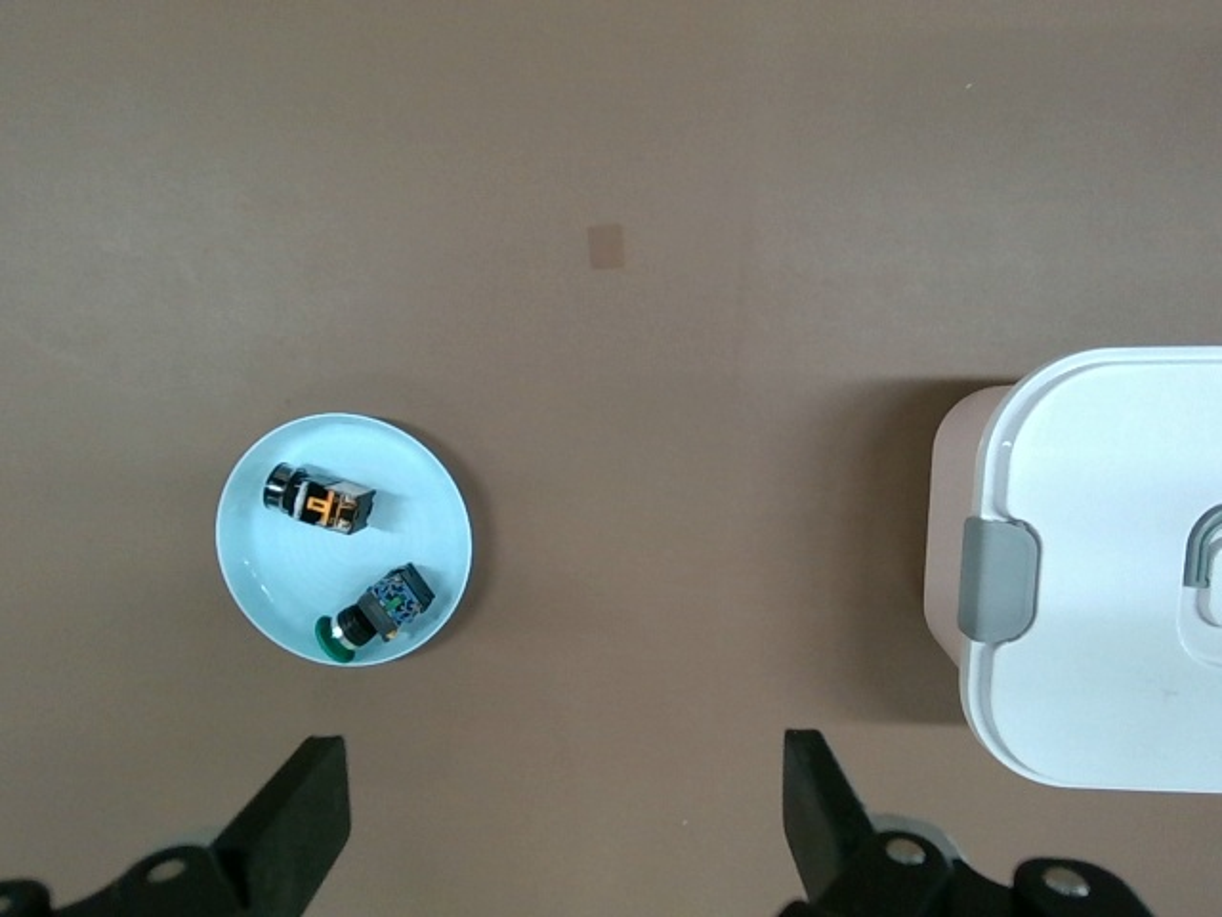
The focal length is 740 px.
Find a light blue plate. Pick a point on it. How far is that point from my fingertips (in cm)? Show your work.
Where the fingertips would meet: at (570, 746), depth ≈ 16.4 cm
Light blue plate: at (291, 572), depth ≈ 54.9 cm
Forward = object depth − fingertip depth = 54.9 − 16.4 = 38.5 cm
Right of the fingertips ≈ -23.2 cm
Down from the fingertips ≈ 1.6 cm
Total distance = √(forward² + right² + down²) = √(38.5² + (-23.2)² + 1.6²) = 45.0 cm
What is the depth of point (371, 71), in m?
0.500
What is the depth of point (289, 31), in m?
0.498
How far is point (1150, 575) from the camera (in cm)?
38.0
